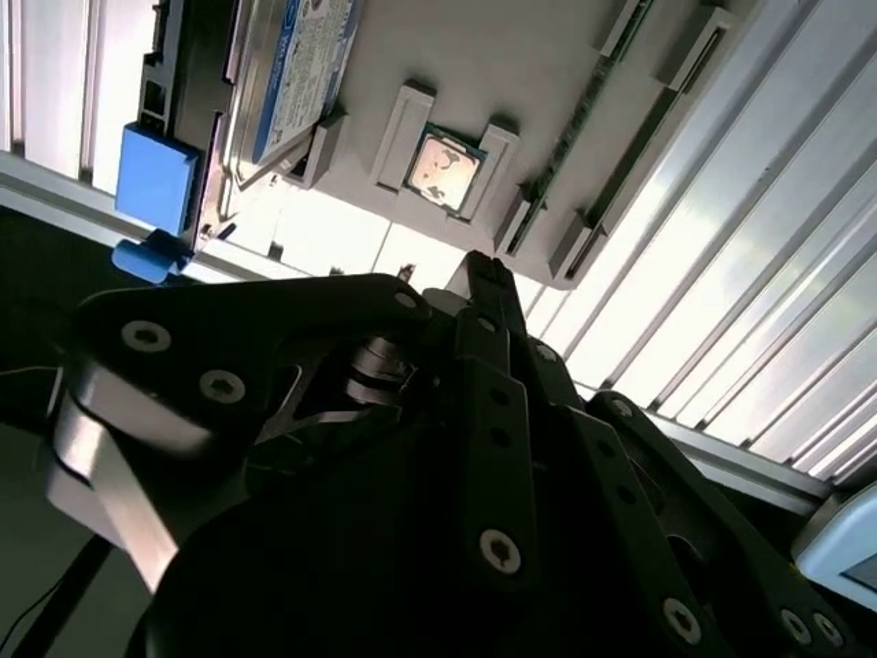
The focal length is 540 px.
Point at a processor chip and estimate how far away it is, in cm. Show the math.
Position in the image: (446, 165)
Edge pixels: (429, 201), (456, 141)
Size in pixels = √((456 − 429)² + (201 − 141)²) = 66 px
Real size ≈ 3.5 cm
Depth = focal length × real size ÷ size in pixels = 540 × 3.5 ÷ 66 = 28.6 cm
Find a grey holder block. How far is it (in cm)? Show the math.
Position in the image: (409, 117)
Edge pixels: (384, 185), (418, 91)
Size in pixels = √((418 − 384)² + (185 − 91)²) = 100 px
Real size ≈ 5.2 cm
Depth = focal length × real size ÷ size in pixels = 540 × 5.2 ÷ 100 = 28.1 cm
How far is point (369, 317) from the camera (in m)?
0.104
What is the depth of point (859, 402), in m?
0.369
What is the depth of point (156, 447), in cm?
7.2
